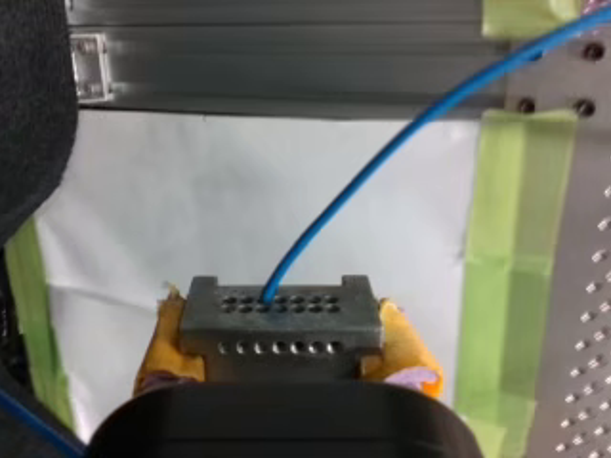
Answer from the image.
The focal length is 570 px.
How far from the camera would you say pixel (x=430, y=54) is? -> 0.351 m
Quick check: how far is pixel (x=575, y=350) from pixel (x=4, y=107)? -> 0.406 m
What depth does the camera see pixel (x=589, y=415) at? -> 0.386 m
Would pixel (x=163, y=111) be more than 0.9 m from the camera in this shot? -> no
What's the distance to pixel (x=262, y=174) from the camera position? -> 0.410 m
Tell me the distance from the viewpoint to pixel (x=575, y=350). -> 0.372 m
